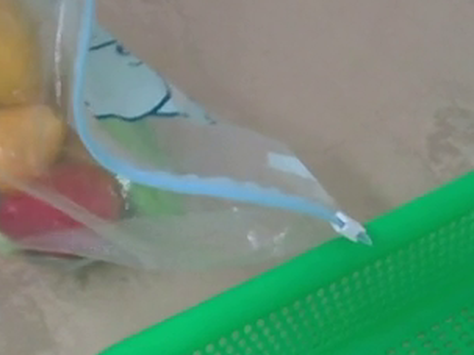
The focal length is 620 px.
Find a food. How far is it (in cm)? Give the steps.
Pixel: (13, 144)
Edge pixels: (10, 109), (20, 183)
Size in pixels = sqrt((20 - 10)^2 + (183 - 109)^2) = 75 px
True size: about 4.5 cm
Distance = focal length * true size / size in pixels = 620 * 4.5 / 75 = 37.2 cm
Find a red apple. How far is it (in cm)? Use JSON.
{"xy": [22, 216], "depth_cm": 35.4}
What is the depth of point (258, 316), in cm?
30.8
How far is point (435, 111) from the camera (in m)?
0.484
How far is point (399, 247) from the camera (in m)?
0.327
